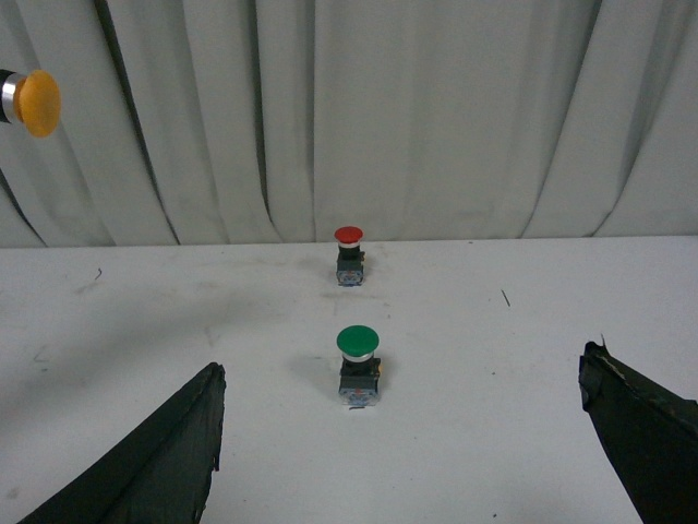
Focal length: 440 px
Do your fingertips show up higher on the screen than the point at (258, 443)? yes
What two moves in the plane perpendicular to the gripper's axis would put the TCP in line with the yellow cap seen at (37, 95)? left: 0.195 meters, up: 0.030 meters
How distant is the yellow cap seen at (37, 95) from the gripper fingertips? 0.279 meters
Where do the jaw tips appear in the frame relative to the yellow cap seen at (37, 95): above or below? below
